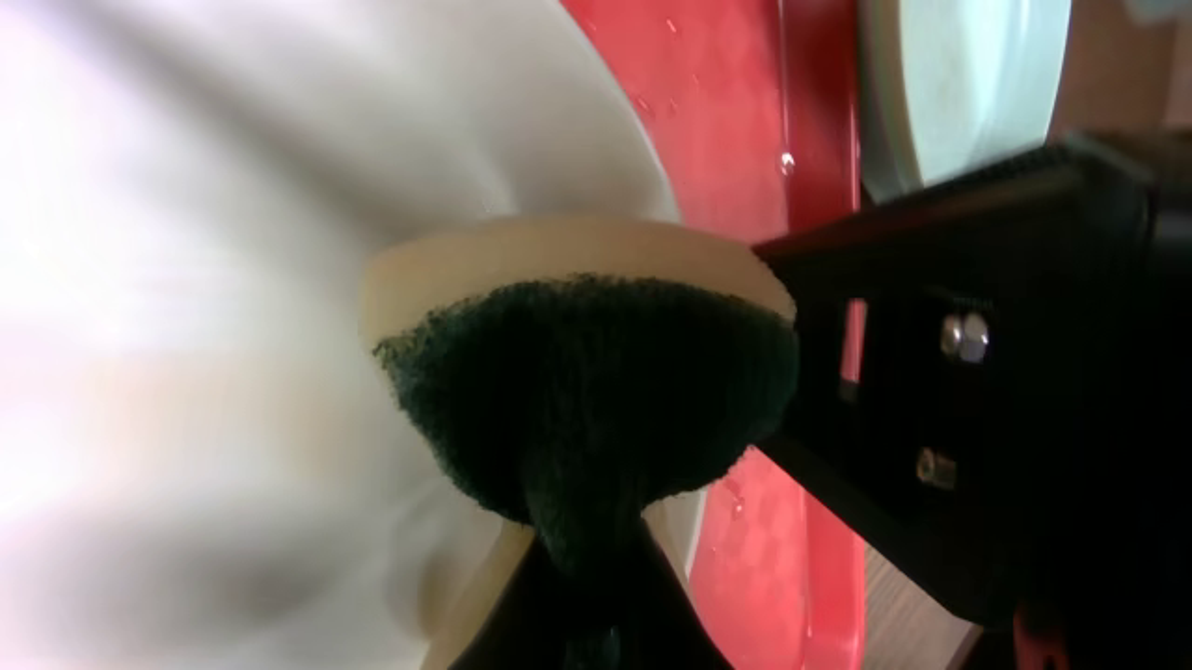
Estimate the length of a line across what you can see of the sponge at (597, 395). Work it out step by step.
True span ≈ 5.8 cm
Opposite edges: (459, 486), (775, 279)
Span in the image = √((775 − 459)² + (486 − 279)²) = 378 px
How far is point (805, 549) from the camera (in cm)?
21.5
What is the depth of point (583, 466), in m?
0.077
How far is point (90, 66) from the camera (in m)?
0.073
